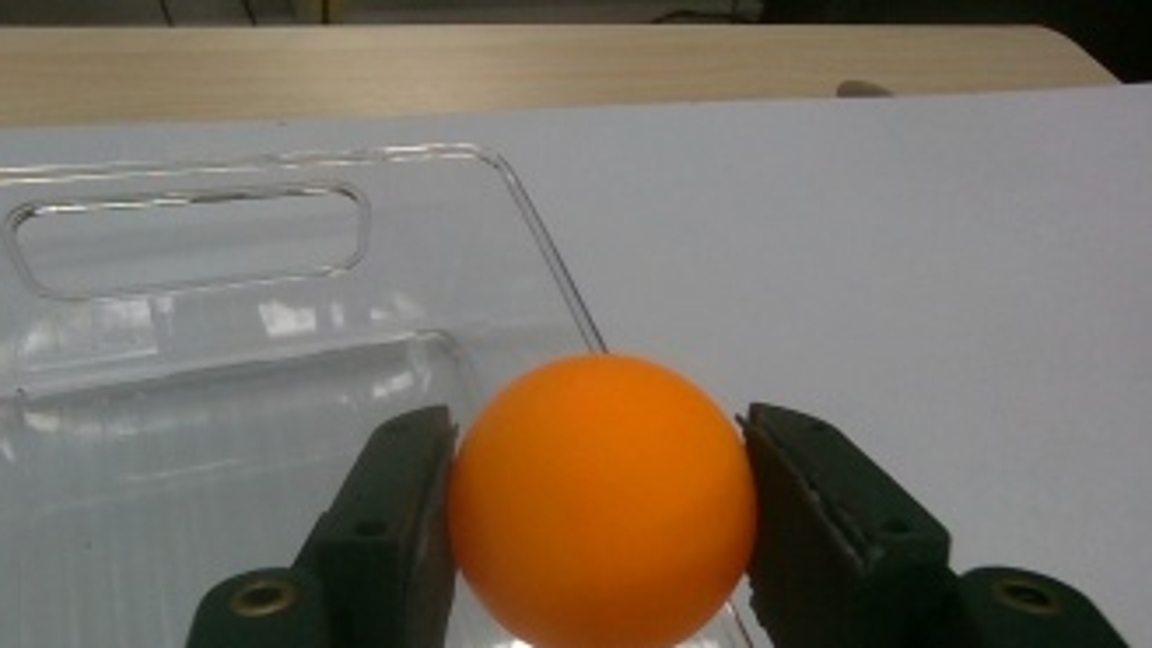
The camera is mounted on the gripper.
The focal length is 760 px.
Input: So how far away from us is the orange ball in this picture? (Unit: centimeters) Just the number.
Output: 7
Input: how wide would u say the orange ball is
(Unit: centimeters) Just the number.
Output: 3
